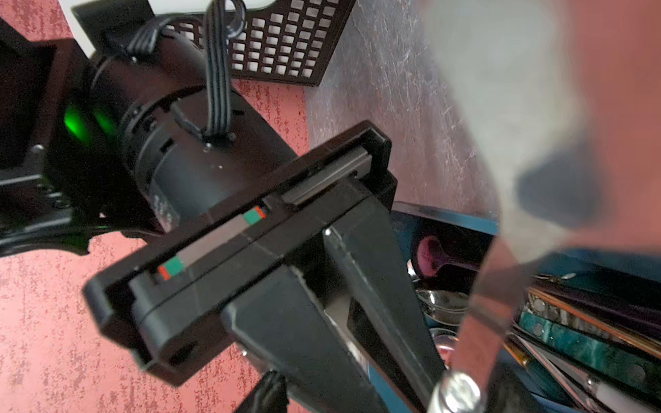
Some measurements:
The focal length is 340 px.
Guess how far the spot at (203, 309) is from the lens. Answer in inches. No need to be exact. 4
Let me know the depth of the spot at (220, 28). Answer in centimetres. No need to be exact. 12
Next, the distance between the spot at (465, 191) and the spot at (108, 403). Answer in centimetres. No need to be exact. 57
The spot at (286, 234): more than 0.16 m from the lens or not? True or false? False
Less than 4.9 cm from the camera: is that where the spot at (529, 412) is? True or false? False
